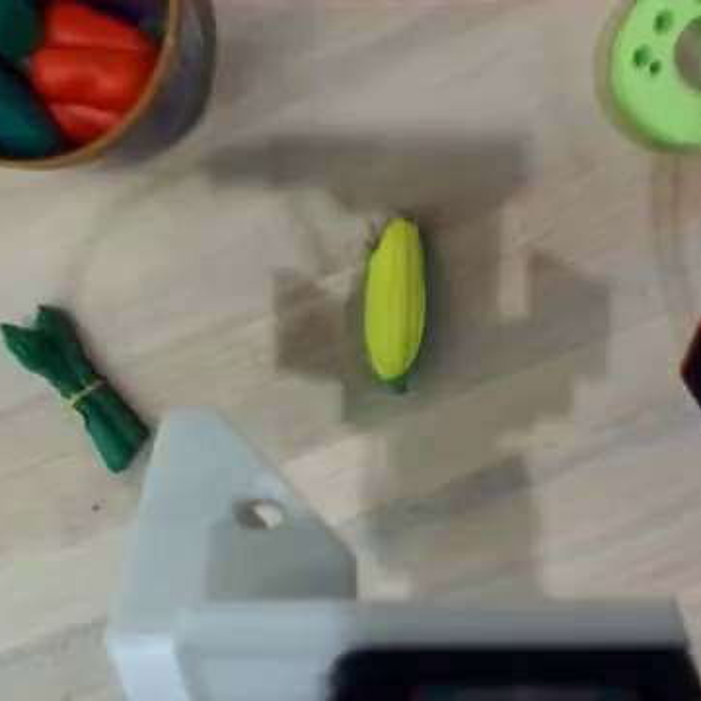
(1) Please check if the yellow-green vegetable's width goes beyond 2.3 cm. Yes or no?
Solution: Yes
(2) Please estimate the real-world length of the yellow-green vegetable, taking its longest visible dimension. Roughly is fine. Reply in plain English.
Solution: I'd guess 9 cm.
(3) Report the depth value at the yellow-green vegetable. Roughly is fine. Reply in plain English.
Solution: Around 37 cm.
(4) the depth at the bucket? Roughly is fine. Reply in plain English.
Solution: 34 cm, roughly.
